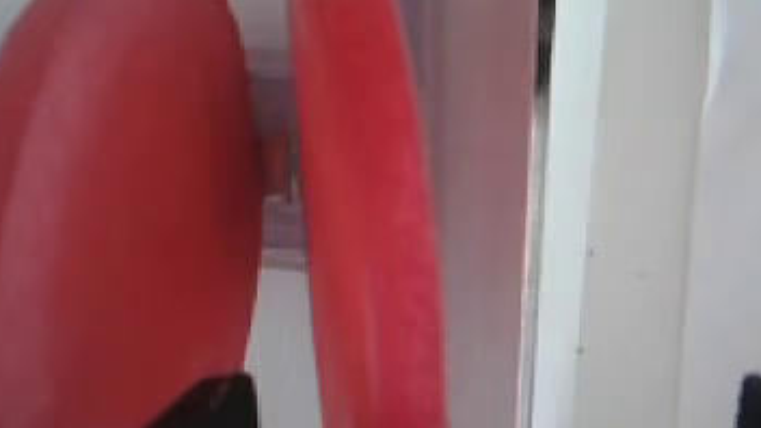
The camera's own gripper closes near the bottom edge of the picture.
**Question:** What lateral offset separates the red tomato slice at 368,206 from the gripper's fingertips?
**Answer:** left by 1.2 cm

